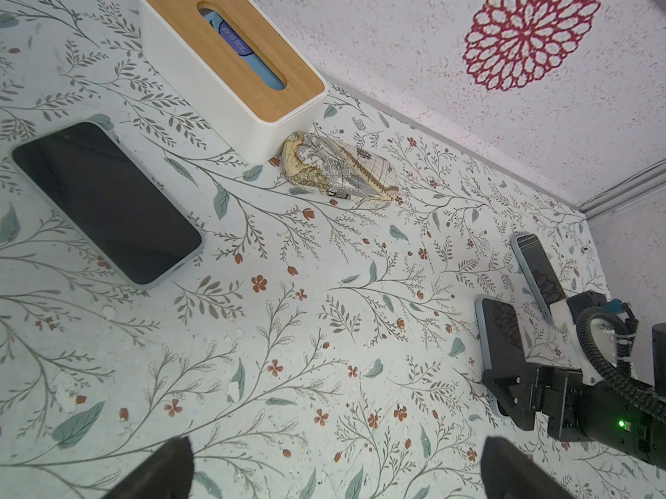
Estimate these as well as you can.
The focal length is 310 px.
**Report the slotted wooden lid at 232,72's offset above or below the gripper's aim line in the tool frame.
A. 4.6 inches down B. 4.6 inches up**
B

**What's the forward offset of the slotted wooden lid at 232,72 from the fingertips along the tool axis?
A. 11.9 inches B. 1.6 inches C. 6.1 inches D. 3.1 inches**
A

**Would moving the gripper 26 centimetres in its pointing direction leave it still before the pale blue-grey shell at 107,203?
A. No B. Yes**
A

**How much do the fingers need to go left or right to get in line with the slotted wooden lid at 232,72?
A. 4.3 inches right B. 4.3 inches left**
B

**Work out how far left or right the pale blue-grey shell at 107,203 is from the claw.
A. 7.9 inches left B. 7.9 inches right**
A

